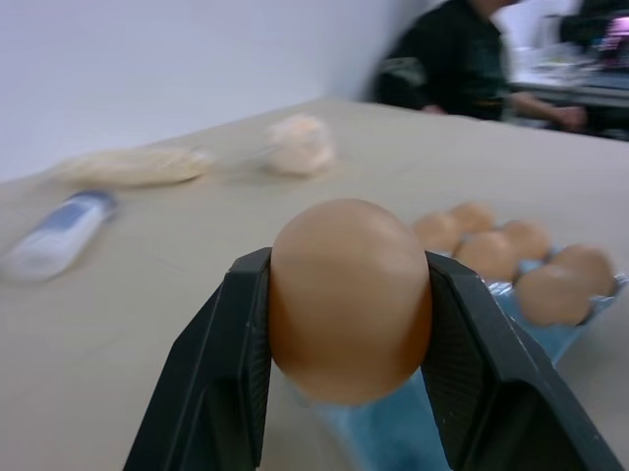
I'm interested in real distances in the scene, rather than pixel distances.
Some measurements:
Prompt: Can you estimate how far pixel (318, 311) is from pixel (491, 228)?
Response: Roughly 30.0 centimetres

Prompt: Does pixel (534, 283) or pixel (491, 228) sit farther from the camera?
Response: Pixel (491, 228)

Prompt: What's the range from the camera to pixel (115, 216)?
Response: Roughly 44.7 centimetres

Prompt: Between pixel (573, 258) and pixel (392, 320), what's closest to the camera?
Response: Pixel (392, 320)

Prompt: Estimate the true distance between pixel (329, 363) and pixel (392, 320).
Response: Roughly 1.6 centimetres

Prompt: What's the distance from my viewpoint to pixel (329, 363)?
Response: Roughly 8.1 centimetres

Prompt: Next, the distance between pixel (534, 283) and pixel (573, 258).
Response: Roughly 4.9 centimetres

